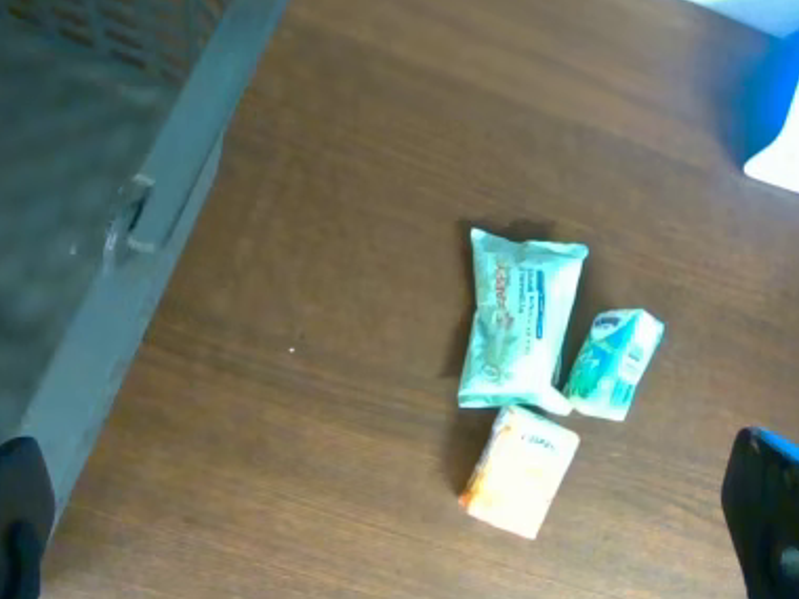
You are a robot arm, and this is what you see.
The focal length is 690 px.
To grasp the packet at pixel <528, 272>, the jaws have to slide right.
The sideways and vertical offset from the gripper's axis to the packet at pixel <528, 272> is 9.7 centimetres right and 17.0 centimetres down.
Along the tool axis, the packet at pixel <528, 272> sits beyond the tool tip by 35.8 centimetres.
